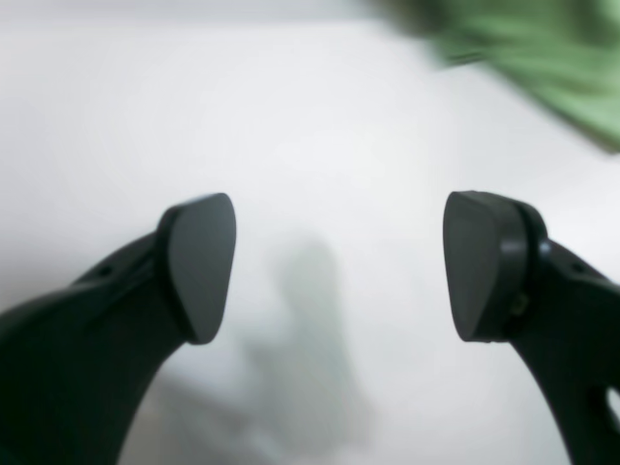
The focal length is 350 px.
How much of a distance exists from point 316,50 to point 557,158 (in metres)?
0.20

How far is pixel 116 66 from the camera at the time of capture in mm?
296

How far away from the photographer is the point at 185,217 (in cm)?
8.6

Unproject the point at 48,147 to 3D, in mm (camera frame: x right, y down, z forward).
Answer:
(-183, -60, 268)

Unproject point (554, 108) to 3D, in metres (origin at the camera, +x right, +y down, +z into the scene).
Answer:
(0.176, -0.090, 0.235)

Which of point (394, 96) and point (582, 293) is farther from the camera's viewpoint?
point (394, 96)

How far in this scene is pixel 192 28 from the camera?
0.30 meters

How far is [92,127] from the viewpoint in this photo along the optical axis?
0.27 metres

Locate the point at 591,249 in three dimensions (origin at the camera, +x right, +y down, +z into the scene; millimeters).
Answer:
(179, 11, 204)

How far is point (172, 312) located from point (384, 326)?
0.461ft

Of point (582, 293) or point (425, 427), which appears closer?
point (582, 293)

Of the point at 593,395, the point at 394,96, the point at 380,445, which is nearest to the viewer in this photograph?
the point at 593,395

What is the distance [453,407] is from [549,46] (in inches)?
10.24

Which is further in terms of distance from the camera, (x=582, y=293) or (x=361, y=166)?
(x=361, y=166)

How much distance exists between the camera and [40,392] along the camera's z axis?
0.191 feet

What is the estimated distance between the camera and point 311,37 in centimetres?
28.8

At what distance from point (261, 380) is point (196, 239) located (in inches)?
5.01

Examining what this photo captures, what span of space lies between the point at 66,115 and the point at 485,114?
308 mm

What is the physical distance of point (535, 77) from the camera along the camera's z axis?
0.784 ft

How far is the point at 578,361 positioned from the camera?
6.2cm

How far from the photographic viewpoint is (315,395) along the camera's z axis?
187mm

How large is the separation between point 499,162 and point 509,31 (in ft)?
0.34

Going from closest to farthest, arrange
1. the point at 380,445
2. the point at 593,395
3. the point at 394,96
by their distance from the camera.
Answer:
the point at 593,395
the point at 380,445
the point at 394,96
